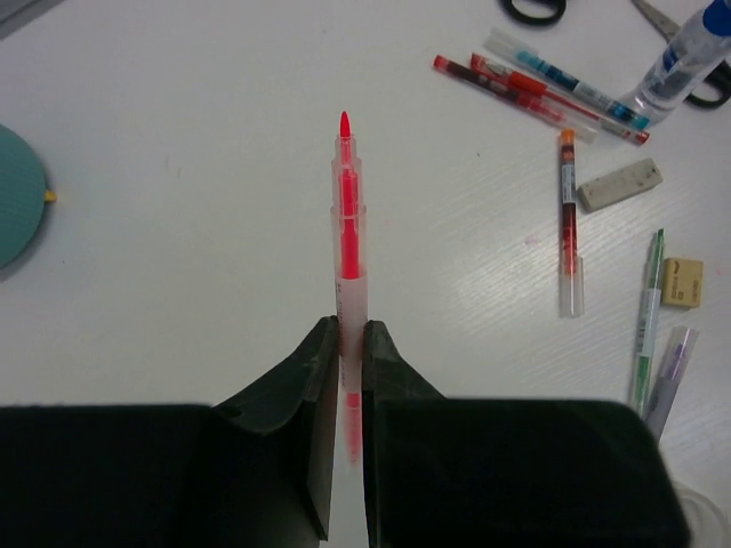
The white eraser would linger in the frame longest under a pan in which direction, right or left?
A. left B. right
B.
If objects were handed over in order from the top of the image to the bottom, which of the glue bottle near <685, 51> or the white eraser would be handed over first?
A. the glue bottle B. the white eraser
A.
